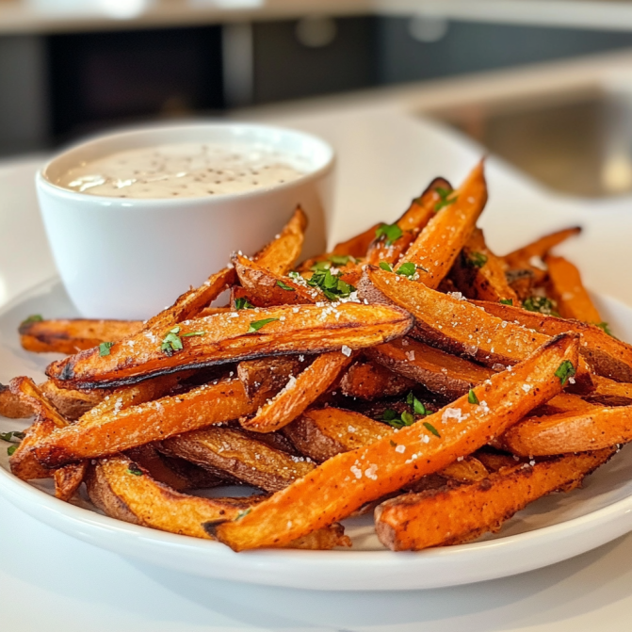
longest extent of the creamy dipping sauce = 3 inches
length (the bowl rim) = 4 inches
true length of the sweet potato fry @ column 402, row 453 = 4 inches
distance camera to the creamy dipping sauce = 16 inches
